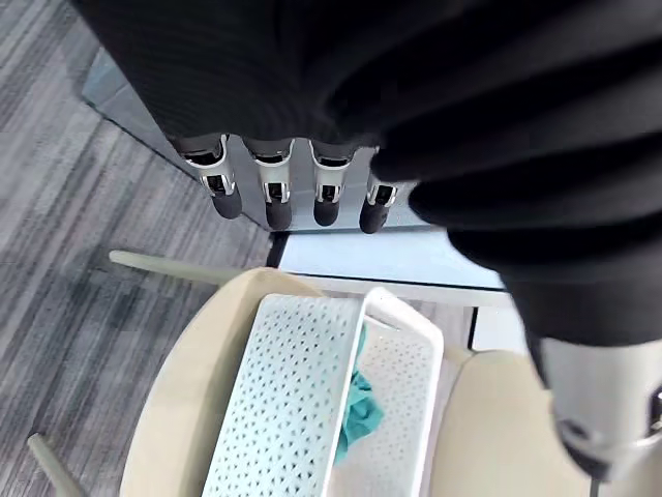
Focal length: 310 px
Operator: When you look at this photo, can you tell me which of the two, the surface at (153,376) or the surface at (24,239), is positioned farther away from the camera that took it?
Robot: surface at (153,376)
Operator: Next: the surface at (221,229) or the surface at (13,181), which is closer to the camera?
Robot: surface at (13,181)
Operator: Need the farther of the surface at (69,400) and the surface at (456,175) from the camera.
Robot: surface at (69,400)
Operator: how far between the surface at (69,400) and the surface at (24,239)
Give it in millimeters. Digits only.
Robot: 294
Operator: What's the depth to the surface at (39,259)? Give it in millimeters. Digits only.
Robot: 519
